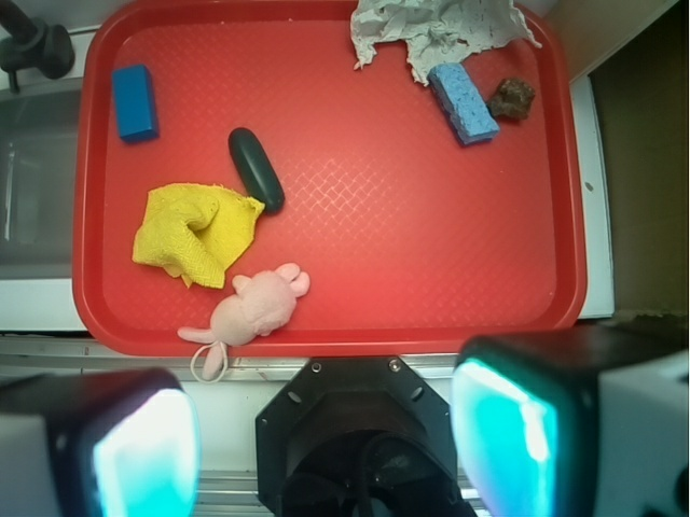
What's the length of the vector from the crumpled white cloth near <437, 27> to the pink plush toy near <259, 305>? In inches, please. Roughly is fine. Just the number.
11

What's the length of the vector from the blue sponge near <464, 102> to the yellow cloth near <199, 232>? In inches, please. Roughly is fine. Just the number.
9

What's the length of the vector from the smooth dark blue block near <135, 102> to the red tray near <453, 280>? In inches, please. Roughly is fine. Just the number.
12

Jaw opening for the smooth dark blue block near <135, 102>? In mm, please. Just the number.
34

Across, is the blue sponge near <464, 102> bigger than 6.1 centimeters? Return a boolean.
False

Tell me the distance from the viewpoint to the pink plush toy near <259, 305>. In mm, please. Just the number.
262

